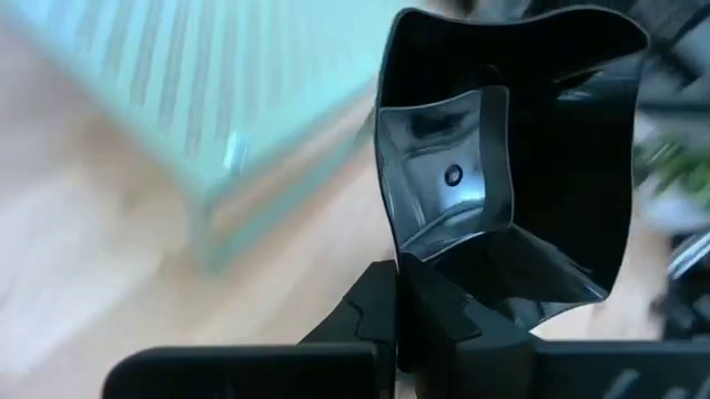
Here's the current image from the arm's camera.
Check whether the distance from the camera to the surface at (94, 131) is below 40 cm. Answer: Yep.
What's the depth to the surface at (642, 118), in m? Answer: About 0.55 m.
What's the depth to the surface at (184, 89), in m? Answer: About 0.15 m.
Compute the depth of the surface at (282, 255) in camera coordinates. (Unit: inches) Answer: About 11 in.
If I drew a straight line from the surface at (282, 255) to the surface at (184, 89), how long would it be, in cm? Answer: About 16 cm.
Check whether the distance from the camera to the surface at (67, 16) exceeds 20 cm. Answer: Nope.
